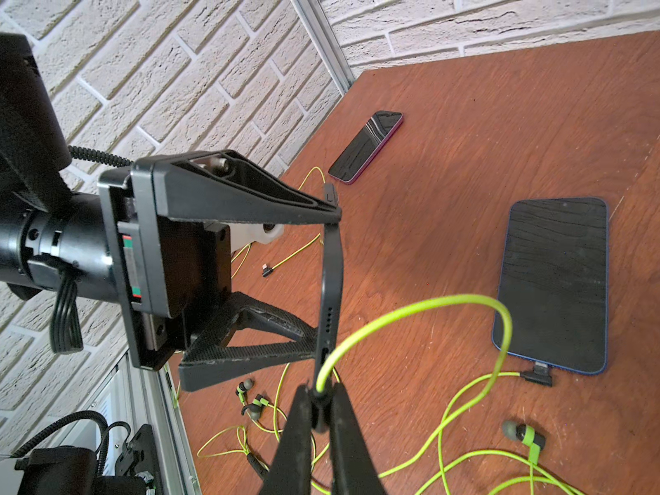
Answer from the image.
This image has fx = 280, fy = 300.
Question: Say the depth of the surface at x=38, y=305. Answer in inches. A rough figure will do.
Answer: ~18 in.

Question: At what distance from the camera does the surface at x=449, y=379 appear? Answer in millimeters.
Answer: ~249 mm.

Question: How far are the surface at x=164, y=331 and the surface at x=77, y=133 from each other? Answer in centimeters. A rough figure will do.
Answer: ~48 cm.

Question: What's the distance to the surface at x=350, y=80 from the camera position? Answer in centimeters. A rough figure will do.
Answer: ~68 cm.

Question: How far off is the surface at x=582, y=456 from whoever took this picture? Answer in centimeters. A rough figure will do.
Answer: ~19 cm.

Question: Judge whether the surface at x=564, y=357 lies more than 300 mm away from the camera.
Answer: No.

